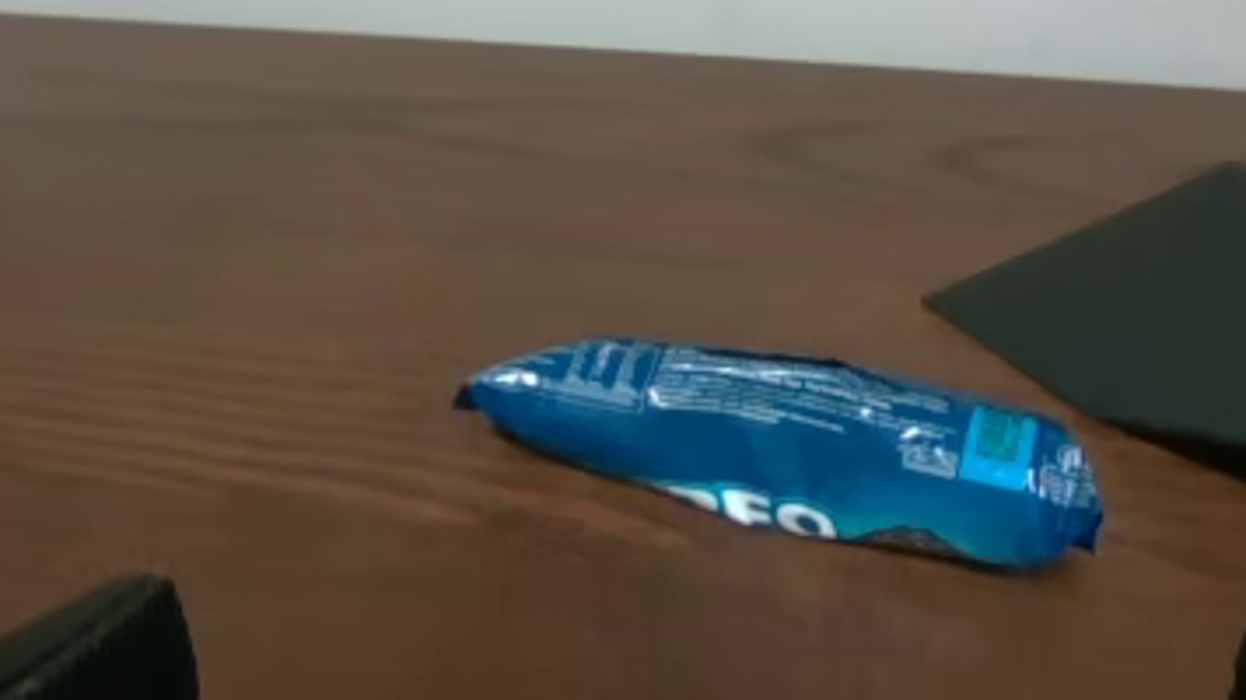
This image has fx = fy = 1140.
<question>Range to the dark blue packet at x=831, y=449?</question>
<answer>31.2 centimetres.</answer>
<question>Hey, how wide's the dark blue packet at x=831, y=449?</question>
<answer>4.8 centimetres.</answer>
